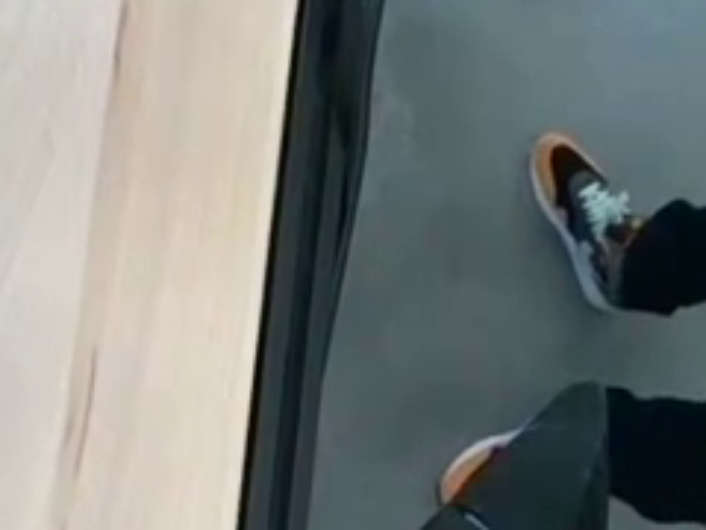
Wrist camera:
how far is the point at (x=416, y=366) from the point at (x=30, y=122) in real life

1.00 metres

Range to the point at (x=395, y=228)?

1.25 metres

From where the camera sits, does the point at (x=175, y=310) lie nearer than the point at (x=416, y=366)? Reply YES or NO.

YES

Given 0.2 metres, is the point at (x=30, y=122) nearer the camera than that? Reply YES or NO.

NO

is the point at (x=342, y=387) more distant from the lens than the point at (x=675, y=446)
Reply YES or NO.

YES

What is the distance between the camera and the point at (x=448, y=163)?

1.29 metres

How far apart, point to point, are the point at (x=175, y=310) and the point at (x=448, y=163)?

1.02 metres

